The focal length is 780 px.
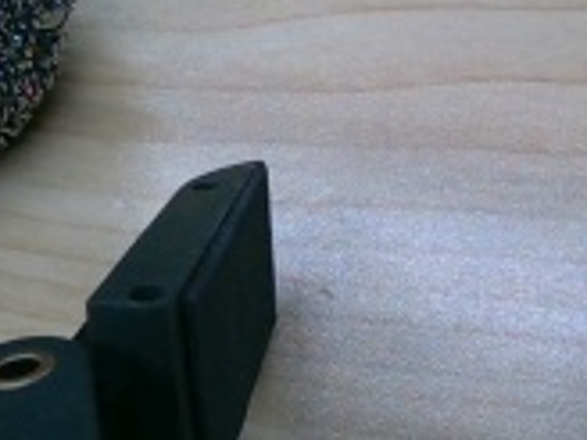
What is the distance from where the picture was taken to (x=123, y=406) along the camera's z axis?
7.0 centimetres

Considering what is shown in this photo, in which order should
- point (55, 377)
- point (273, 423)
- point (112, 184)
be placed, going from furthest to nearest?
1. point (112, 184)
2. point (273, 423)
3. point (55, 377)

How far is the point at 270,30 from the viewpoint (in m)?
0.136

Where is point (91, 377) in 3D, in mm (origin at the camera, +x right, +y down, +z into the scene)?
(-16, 12, 65)

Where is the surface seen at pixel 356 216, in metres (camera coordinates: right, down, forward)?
(0.010, -0.001, 0.118)

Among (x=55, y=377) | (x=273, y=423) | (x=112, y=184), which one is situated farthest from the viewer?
(x=112, y=184)

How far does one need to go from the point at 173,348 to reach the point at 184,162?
0.202ft

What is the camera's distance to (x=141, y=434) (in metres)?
0.071

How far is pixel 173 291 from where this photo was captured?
6.9 cm

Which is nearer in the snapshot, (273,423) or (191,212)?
(191,212)

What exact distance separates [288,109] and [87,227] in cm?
3.6

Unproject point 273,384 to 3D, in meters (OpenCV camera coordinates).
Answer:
(-0.002, 0.022, 0.108)

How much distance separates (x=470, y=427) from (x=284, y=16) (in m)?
0.077

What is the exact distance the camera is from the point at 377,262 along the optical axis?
0.114 m

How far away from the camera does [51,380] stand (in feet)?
0.214

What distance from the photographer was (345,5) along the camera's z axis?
0.137 meters

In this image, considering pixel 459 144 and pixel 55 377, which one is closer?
pixel 55 377

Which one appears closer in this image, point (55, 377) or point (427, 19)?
point (55, 377)

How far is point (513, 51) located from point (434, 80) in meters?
0.015

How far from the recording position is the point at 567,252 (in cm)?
11.1

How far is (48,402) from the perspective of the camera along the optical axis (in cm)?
6.3

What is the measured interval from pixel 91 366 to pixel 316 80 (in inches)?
2.95

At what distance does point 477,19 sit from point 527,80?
1.5 cm
